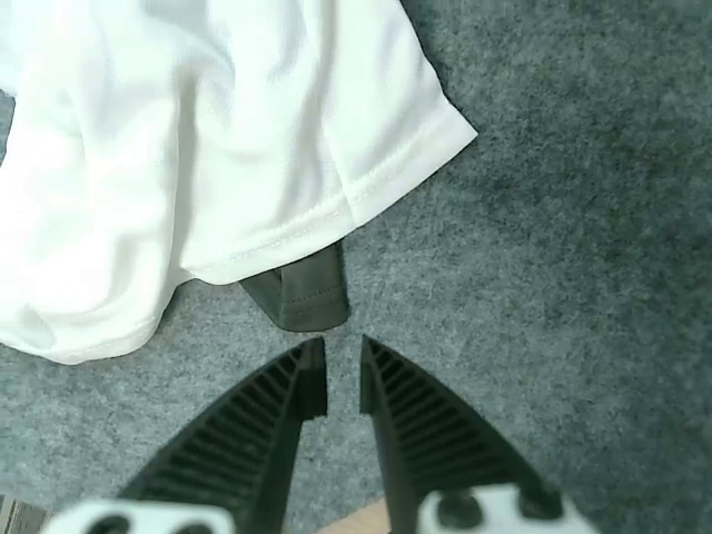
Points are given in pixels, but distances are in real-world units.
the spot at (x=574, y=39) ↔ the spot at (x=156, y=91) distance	16.8 centimeters.
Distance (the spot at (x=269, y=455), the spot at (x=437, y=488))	2.9 centimeters.
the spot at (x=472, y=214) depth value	22.6 centimeters.
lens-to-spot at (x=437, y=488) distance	7.6 centimeters.
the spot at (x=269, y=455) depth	8.7 centimeters.
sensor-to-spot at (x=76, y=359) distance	23.9 centimeters.
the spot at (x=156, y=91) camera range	17.5 centimeters.
